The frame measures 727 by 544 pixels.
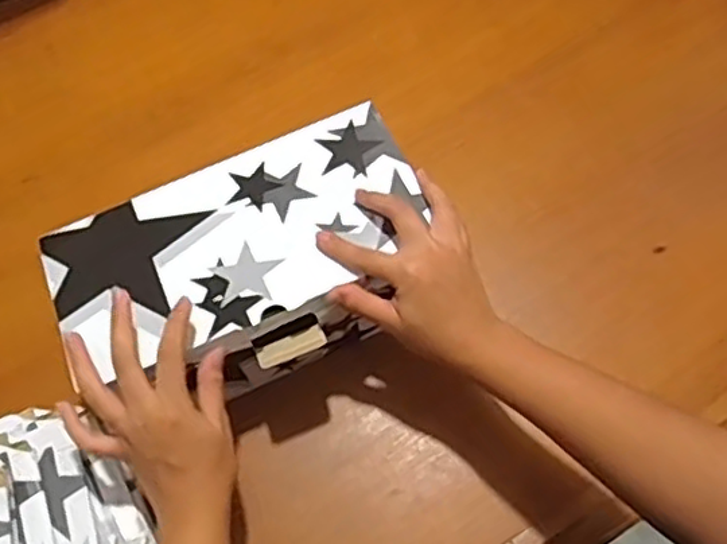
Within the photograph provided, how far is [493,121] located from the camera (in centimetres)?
72.6

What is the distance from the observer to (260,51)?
2.566 feet

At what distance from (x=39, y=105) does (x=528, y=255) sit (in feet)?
1.612

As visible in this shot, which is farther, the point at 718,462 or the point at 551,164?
the point at 551,164

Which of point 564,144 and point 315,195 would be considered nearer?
point 315,195

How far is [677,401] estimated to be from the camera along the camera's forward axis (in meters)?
0.611

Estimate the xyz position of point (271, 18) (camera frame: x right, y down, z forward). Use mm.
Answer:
(-94, -259, 791)

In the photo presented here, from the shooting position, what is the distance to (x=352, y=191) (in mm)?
574

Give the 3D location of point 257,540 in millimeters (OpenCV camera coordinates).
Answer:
(-78, 198, 571)

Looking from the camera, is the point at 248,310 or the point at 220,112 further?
the point at 220,112

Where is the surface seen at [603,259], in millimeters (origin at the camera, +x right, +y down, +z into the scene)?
(205, -11, 662)

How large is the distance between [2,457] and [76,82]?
39.8 cm

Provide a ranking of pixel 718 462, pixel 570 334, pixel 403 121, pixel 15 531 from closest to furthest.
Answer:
pixel 718 462 → pixel 15 531 → pixel 570 334 → pixel 403 121

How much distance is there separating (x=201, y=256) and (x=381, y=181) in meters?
0.143

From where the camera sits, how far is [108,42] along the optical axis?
2.606 feet

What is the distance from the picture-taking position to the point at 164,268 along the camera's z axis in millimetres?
558

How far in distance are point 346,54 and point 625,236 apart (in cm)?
31.9

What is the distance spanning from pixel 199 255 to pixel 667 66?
0.472m

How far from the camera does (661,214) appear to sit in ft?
2.192

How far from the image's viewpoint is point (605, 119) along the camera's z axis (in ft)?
2.346

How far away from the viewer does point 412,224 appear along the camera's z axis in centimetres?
52.7

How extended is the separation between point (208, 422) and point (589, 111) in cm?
45.2

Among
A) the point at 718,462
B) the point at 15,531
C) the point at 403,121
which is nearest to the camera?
the point at 718,462
